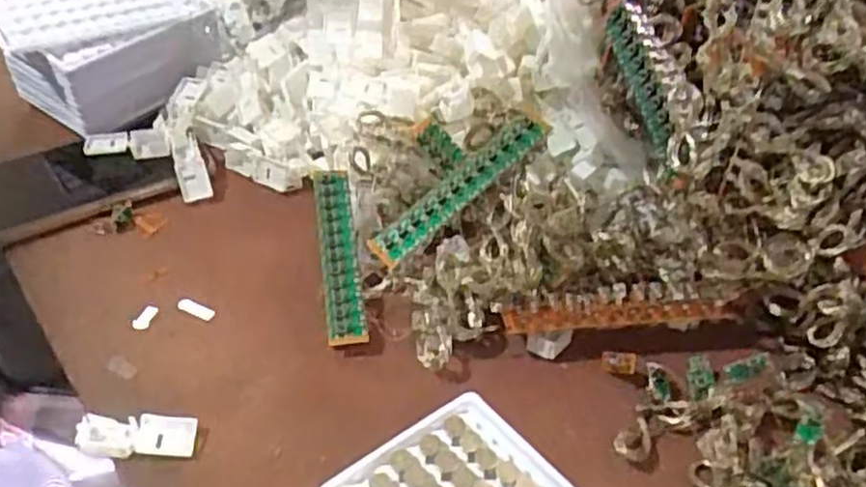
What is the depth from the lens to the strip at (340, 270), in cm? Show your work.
Edge pixels: (331, 171), (348, 345)
Actual size parallel to the image plane ≈ 10.6 cm
Apparent size = √((348 − 331)² + (345 − 171)²) = 175 px
Focal length ≈ 740 px
Distance = focal length × actual size ÷ apparent size = 740 × 10.6 ÷ 175 = 44.8 cm
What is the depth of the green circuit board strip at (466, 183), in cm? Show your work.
Edge pixels: (376, 257), (533, 121)
Actual size parallel to the image plane ≈ 12.1 cm
Apparent size = √((533 − 376)² + (257 − 121)²) = 208 px
Distance = focal length × actual size ÷ apparent size = 740 × 12.1 ÷ 208 = 43.0 cm
